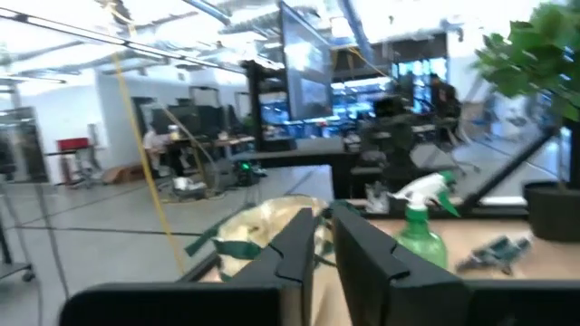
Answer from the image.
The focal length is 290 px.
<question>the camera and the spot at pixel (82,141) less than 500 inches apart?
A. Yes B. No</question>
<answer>A</answer>
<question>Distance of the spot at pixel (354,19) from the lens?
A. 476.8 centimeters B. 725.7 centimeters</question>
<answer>A</answer>
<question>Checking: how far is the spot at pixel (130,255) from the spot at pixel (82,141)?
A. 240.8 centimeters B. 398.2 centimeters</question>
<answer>B</answer>
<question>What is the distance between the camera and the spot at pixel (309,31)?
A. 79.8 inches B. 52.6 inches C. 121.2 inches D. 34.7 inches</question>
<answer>B</answer>
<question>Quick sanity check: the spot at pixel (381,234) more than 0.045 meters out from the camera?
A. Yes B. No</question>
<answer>A</answer>
